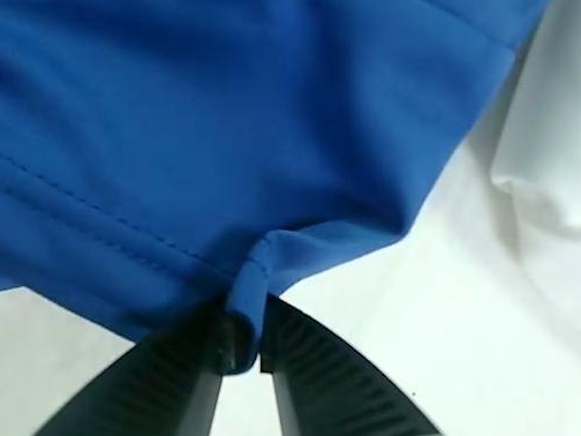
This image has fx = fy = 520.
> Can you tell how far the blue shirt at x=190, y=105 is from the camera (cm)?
12.9 cm
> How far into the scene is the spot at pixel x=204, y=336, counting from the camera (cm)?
11.5 cm
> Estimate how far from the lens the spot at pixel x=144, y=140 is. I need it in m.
0.130 m
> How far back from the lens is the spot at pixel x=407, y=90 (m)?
0.129 m
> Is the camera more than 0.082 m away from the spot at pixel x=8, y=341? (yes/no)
yes
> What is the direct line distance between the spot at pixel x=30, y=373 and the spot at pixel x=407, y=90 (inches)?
5.0 in
